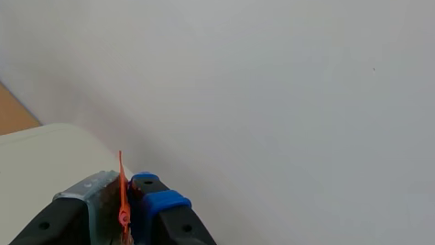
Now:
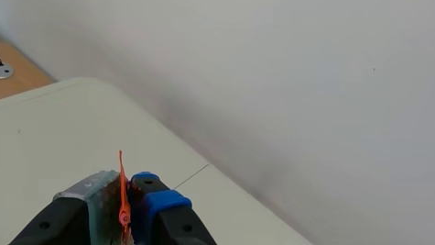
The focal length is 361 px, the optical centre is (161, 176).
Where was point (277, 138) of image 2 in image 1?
[239, 195]
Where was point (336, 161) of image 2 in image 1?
[290, 222]
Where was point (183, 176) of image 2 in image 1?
hidden
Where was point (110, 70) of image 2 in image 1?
[89, 114]
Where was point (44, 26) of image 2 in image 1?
[29, 64]
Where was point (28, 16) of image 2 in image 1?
[15, 53]
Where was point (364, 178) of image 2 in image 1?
[313, 239]
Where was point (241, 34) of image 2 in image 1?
[213, 100]
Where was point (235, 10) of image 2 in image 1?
[209, 79]
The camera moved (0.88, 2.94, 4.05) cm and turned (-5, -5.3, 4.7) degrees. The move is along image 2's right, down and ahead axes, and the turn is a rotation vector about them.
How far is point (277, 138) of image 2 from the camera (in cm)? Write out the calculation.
Match in image 1: (239, 195)
Lens distortion: small
Without the rotation = (239, 195) rotated by (5, 5.3, -4.7) degrees = (275, 156)
Parallax in y = 156 - 138 = 18 px
Pixels from centre = 156 - 176 = -20 px
Depth = (focal length × move down - pixels from centre × move ahead) / parallax = (361 × 2.94 - (-20) × 4.05) / 18 = (1061.34 - (-81)) / 18 = 1142.34 / 18 = 63.5 cm
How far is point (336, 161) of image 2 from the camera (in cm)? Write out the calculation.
Match in image 1: (290, 222)
Lens distortion: small
Without the rotation = (290, 222) rotated by (5, 5.3, -4.7) degrees = (330, 179)
Parallax in y = 179 - 161 = 18 px
Pixels from centre = 179 - 176 = 3 px
Depth = (focal length × move down - pixels from centre × move ahead) / parallax = (361 × 2.94 - 3 × 4.05) / 18 = (1061.34 - 12.15) / 18 = 1049.19 / 18 = 58.3 cm
